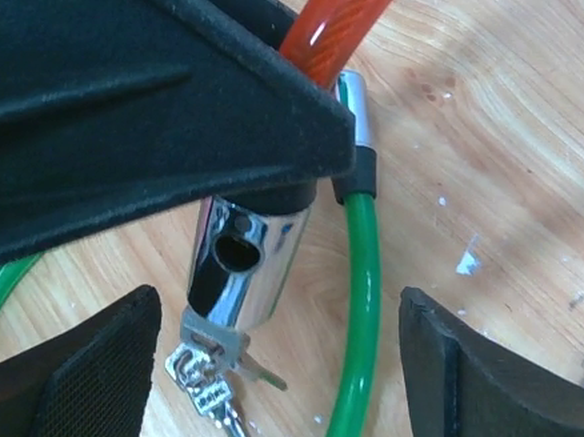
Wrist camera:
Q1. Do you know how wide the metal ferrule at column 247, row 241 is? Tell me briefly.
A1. It's about 2.2 cm across.

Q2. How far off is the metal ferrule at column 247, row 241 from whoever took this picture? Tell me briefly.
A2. Its depth is about 12.6 cm.

